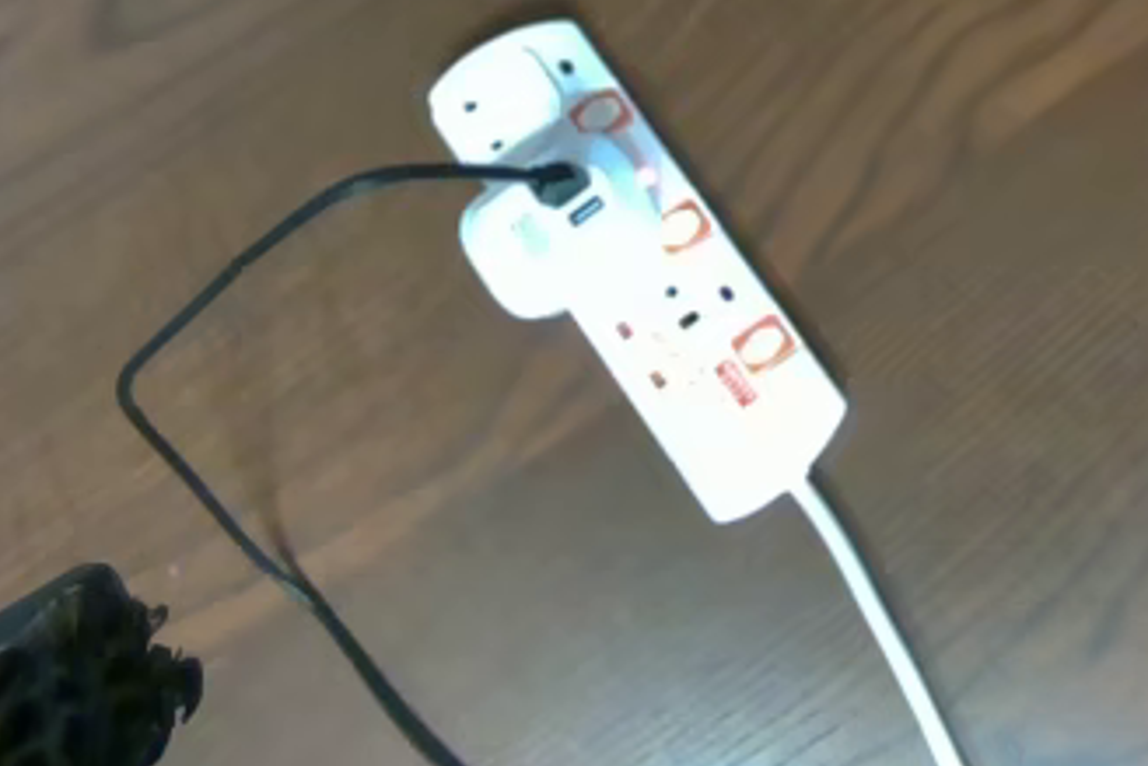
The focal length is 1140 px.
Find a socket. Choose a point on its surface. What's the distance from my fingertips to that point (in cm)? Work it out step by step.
Where the fingertips would meet: pixel (677, 635), depth ≈ 9.5 cm
Socket: pixel (614, 257), depth ≈ 41.4 cm
Forward = object depth - fingertip depth = 41.4 - 9.5 = 31.9 cm
Right of the fingertips ≈ -2.3 cm
Down from the fingertips ≈ -2.1 cm
Straight-line distance = sqrt(forward^2 + right^2 + down^2) = sqrt(31.9^2 + (-2.3)^2 + (-2.1)^2) = 32.1 cm
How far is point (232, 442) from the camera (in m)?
0.474
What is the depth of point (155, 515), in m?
0.474
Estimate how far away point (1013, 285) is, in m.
0.449
